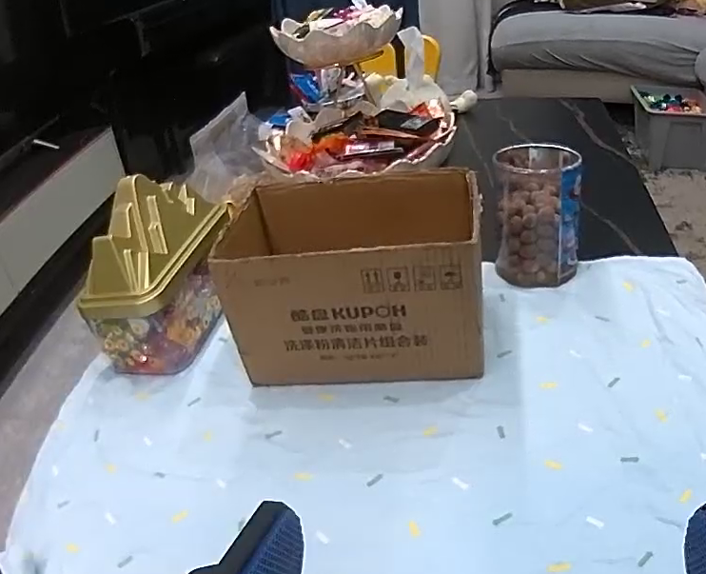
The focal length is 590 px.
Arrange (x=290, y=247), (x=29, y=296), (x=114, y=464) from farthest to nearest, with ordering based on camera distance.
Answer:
1. (x=29, y=296)
2. (x=290, y=247)
3. (x=114, y=464)

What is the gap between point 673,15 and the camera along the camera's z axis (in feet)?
6.455

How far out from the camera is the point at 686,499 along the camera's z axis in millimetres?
372

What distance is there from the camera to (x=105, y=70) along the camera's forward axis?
1.795m

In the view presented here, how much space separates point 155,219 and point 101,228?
1393 millimetres

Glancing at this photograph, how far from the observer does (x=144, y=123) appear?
2.048 m

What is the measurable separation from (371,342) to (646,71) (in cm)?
182.2

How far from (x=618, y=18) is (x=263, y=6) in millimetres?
1666

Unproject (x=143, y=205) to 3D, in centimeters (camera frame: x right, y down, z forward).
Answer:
(-23.6, -9.2, 62.1)

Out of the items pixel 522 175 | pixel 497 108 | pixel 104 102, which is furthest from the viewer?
pixel 104 102

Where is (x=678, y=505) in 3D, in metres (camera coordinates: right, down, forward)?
(0.241, 0.165, 0.369)

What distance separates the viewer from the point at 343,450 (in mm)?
495

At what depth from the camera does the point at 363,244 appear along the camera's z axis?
2.089 feet

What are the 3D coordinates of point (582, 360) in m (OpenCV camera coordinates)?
(0.218, 0.069, 0.527)

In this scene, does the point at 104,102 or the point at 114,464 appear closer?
the point at 114,464

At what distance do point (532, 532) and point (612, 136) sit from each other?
2.748 ft

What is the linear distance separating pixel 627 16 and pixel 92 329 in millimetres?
2111

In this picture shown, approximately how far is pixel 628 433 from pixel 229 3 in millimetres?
2480

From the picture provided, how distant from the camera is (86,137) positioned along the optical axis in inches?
71.36

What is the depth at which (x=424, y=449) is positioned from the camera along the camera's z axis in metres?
0.478

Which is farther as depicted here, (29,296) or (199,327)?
(29,296)

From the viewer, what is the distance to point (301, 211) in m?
0.626
